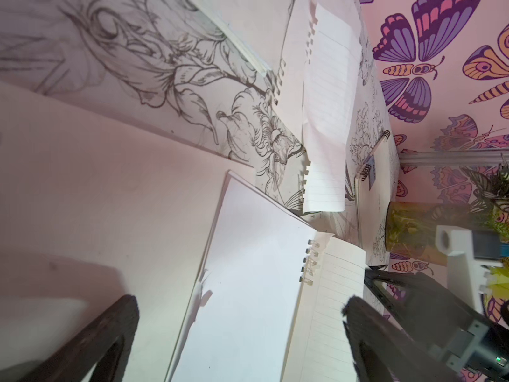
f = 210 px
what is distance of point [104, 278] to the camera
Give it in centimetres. 9.5 cm
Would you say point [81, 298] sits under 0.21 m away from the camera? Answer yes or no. Yes
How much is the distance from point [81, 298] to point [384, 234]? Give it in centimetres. 68.8 cm
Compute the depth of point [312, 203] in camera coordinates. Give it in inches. 9.9 in
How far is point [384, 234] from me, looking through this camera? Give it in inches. 24.3 in
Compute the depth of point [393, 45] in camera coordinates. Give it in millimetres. 444 mm
